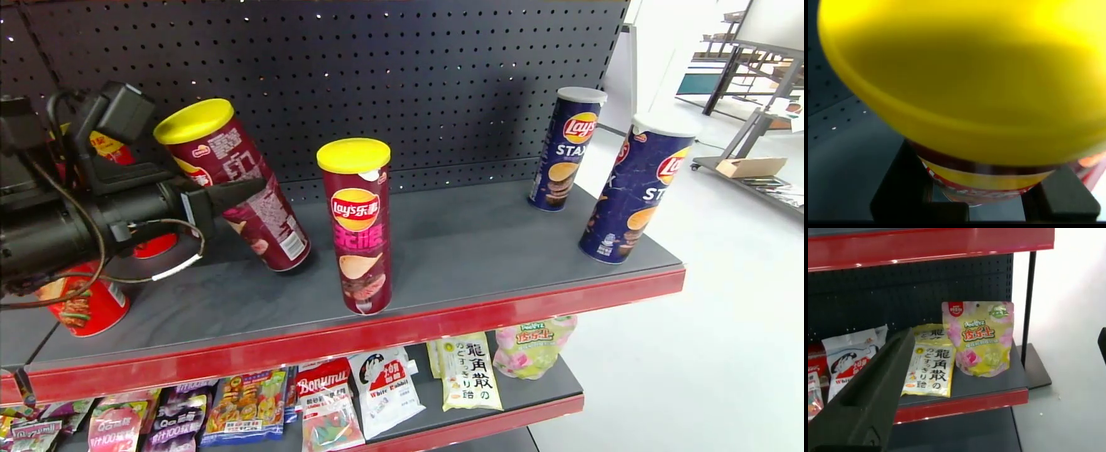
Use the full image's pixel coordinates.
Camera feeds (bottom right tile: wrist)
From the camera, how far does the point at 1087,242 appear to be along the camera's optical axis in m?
1.97

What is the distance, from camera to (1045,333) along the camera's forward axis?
1.40 meters

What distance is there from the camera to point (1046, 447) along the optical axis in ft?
3.14

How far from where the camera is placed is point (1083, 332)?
1.37 metres

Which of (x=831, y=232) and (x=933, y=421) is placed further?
(x=933, y=421)

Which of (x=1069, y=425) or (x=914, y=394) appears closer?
(x=914, y=394)

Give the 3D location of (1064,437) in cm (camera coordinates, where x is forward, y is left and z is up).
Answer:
(97.9, -46.6, -42.3)

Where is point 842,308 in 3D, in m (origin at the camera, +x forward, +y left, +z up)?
(0.758, 0.333, 0.093)

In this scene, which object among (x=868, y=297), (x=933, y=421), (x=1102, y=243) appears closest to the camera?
(x=868, y=297)

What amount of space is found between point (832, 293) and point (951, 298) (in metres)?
0.33

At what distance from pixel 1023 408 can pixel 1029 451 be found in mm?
196

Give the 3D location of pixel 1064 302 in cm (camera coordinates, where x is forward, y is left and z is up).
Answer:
(155.2, -72.6, 25.4)

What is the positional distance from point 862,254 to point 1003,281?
0.48 meters

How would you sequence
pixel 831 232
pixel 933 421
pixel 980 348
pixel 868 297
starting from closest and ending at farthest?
pixel 831 232, pixel 980 348, pixel 868 297, pixel 933 421

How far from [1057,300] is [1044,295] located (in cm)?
9.1

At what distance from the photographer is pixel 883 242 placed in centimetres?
32.0

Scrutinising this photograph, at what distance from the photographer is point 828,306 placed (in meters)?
0.75

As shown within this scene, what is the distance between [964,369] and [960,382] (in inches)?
1.39

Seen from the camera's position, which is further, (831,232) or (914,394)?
(914,394)

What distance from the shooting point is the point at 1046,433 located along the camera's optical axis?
1.00 m

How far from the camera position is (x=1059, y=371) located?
1208 millimetres

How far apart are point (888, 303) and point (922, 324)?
0.12 meters

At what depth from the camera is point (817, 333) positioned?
0.82 metres
